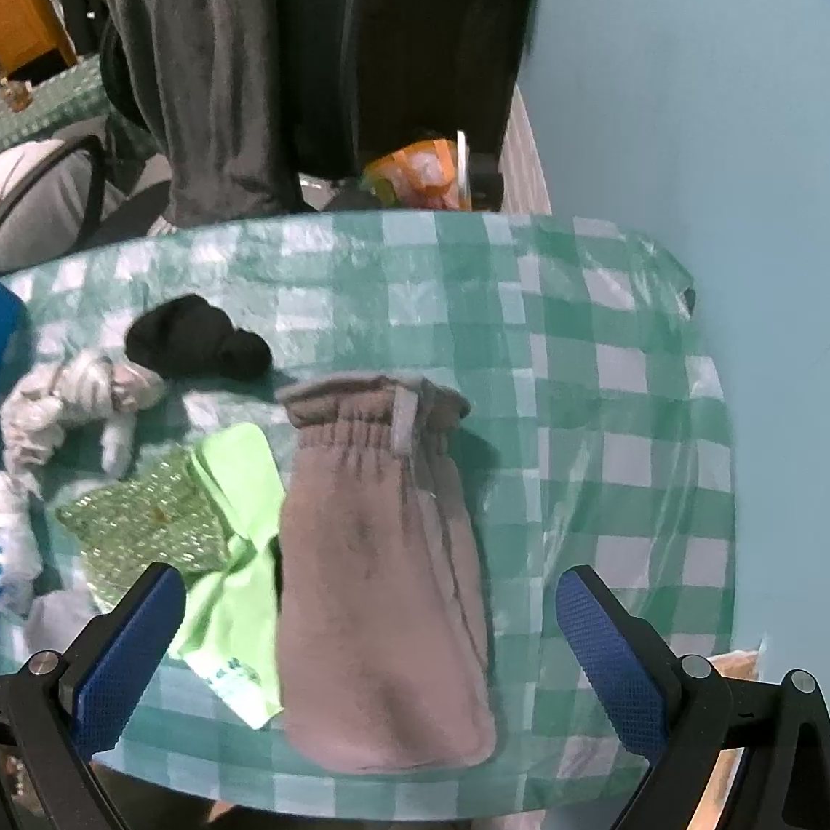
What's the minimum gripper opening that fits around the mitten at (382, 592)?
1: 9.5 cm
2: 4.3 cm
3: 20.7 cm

1

